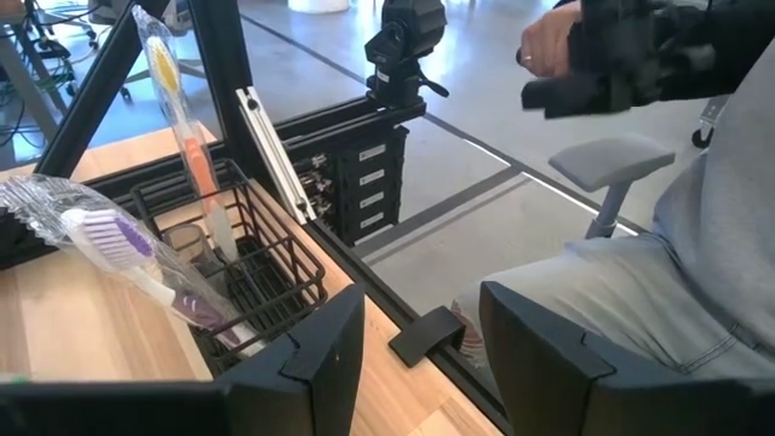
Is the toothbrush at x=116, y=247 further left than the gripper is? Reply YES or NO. YES
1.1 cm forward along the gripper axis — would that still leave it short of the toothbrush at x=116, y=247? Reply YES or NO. YES
